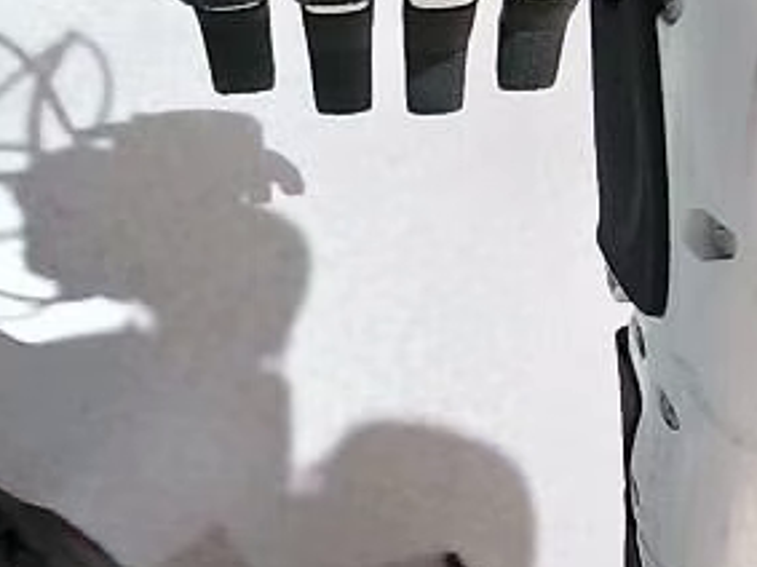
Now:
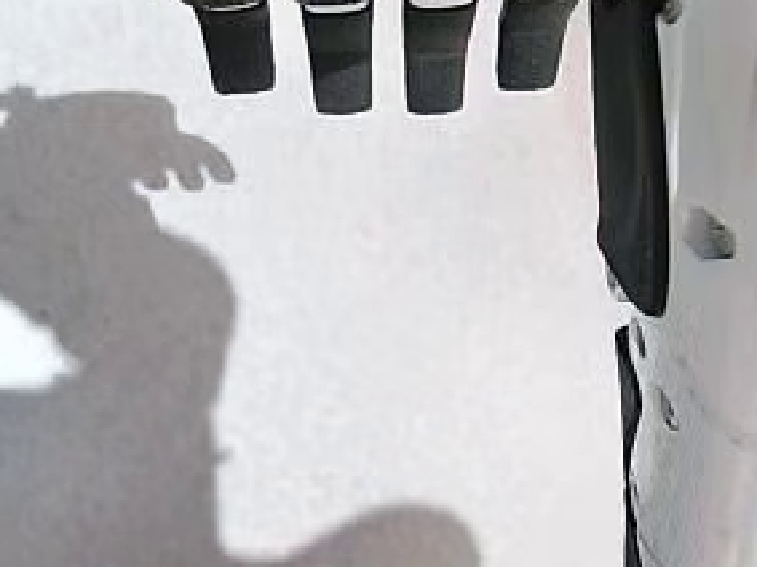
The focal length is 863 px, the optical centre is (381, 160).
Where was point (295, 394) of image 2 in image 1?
[368, 330]
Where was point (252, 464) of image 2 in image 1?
[339, 403]
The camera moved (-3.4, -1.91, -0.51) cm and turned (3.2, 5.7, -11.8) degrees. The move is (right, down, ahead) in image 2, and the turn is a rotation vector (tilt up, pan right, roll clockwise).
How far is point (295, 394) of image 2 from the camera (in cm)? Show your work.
In image 1: (368, 330)
Lens distortion: small
Corrected for the turn = (368, 330) rotated by (-3.2, -5.7, 11.8) degrees = (241, 367)
Shift in x = 241 - 295 = -54 px
Pixels from centre = 241 - 381 = -140 px
Depth = (focal length · move right - pixels from centre · move ahead) / shift = (863 · (-3.4) - (-140) · (-0.51)) / (-54) = (-2934.2 - 71.4) / (-54) = -3005.6 / (-54) = 55.7 cm
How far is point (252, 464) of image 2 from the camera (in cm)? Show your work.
In image 1: (339, 403)
Lens distortion: small
Corrected for the turn = (339, 403) rotated by (-3.2, -5.7, 11.8) degrees = (196, 436)
Shift in x = 196 - 252 = -56 px
Pixels from centre = 196 - 381 = -185 px
Depth = (focal length · move right - pixels from centre · move ahead) / shift = (863 · (-3.4) - (-185) · (-0.51)) / (-56) = (-2934.2 - 94.35) / (-56) = -3028.55 / (-56) = 54.1 cm
